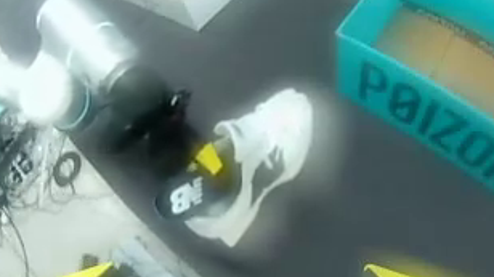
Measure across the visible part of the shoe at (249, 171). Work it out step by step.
Real size ≈ 26.0 cm
Opposite edges: (226, 243), (276, 94)
Apparent size = √((276 - 226)² + (243 - 94)²) = 157 px
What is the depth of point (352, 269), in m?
0.476
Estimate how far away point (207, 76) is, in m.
0.690
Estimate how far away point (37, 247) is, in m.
1.516
